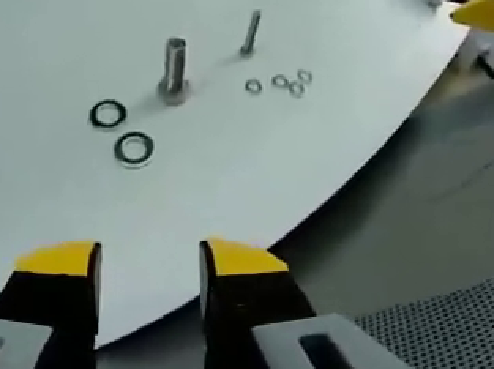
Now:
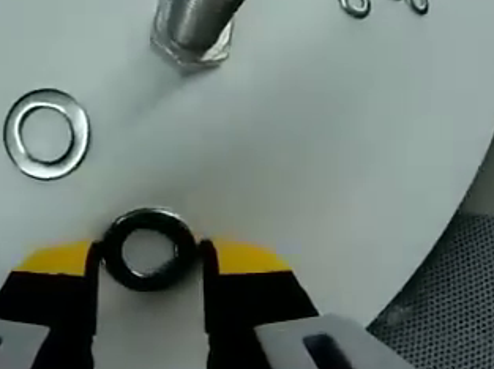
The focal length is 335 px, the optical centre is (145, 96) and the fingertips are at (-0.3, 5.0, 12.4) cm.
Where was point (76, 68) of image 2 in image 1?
[120, 92]
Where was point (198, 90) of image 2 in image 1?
[172, 111]
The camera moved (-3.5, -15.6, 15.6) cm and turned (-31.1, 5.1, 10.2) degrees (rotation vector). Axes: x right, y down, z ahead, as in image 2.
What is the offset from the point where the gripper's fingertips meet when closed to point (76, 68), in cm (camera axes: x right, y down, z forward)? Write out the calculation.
Match in image 1: (120, 92)
Lens distortion: small
With the camera's turn undone = (120, 92) rotated by (31.1, -5.1, -10.2) degrees = (63, -103)
Disparity in y = -103 − 68 = -171 px
Pixels from centre = -103 − 96 = -199 px
Depth = (focal length × move down − pixels from centre × move ahead) / disparity = (335 × (-15.6) − (-199) × 15.6) / (-171) = (-5226 − (-3104.4)) / (-171) = -2121.6 / (-171) = 12.4 cm
Right of the camera = (x − centre x) × depth / focal length = (76 − 145) × 12.4 / 335 = -2.6 cm
Down from the camera = (y − centre y) × depth / focal length = (68 − 96) × 12.4 / 335 = -1.0 cm
Offset = (right, down, depth) − fingertips = (-2.6, -1.0, 12.4) − (-0.3, 5.0, 12.4) = (-2.3, -6.0, 0.0) cm
Between the fingers? no
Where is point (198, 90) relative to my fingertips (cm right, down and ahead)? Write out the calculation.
Match in image 1: (172, 111)
Lens distortion: small
With the camera's turn undone = (172, 111) rotated by (31.1, -5.1, -10.2) degrees = (128, -88)
Disparity in y = -88 − 90 = -178 px
Pixels from centre = -88 − 96 = -184 px
Depth = (focal length × move down − pixels from centre × move ahead) / disparity = (335 × (-15.6) − (-184) × 15.6) / (-178) = (-5226 − (-2870.4)) / (-178) = -2355.6 / (-178) = 13.2 cm
Right of the camera = (x − centre x) × depth / focal length = (198 − 145) × 13.2 / 335 = 2.1 cm
Down from the camera = (y − centre y) × depth / focal length = (90 − 96) × 13.2 / 335 = -0.2 cm
Offset = (right, down, depth) − fingertips = (2.1, -0.2, 13.2) − (-0.3, 5.0, 12.4) = (2.4, -5.2, 0.8) cm
Between the fingers? no
